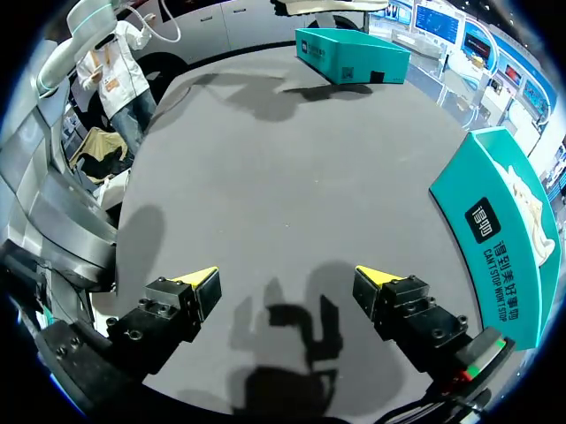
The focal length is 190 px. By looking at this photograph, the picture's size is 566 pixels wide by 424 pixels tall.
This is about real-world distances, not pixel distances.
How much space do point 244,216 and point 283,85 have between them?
43.1cm

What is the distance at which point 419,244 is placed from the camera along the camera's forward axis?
0.737ft

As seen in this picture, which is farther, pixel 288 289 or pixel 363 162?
pixel 363 162

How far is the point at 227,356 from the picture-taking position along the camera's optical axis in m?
0.172

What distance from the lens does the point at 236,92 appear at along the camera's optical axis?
1.602ft

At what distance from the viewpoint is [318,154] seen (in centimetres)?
32.5

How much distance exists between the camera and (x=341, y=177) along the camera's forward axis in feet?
0.968

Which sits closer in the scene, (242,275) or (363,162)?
(242,275)

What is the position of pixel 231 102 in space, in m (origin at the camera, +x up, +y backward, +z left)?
(0.279, -0.454, 0.156)

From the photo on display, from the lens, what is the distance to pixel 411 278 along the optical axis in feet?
0.245

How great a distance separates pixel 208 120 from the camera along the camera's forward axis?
419 millimetres

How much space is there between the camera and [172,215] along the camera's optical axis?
0.285m

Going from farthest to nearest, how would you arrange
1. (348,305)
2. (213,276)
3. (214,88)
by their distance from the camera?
1. (214,88)
2. (348,305)
3. (213,276)

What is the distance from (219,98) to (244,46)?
217.7cm

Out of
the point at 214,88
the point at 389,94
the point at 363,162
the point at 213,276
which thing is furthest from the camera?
the point at 214,88

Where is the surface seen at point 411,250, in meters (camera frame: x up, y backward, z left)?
(-0.069, -0.222, -0.180)

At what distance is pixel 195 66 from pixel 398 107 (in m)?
2.565

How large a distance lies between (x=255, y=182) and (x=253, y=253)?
118 mm

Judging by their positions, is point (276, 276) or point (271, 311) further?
point (276, 276)

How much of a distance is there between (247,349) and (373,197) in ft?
0.927

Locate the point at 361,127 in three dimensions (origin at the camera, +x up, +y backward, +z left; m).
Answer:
(0.162, -0.358, -0.159)

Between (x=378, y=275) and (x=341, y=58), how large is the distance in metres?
0.541

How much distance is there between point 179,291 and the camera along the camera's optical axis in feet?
0.220
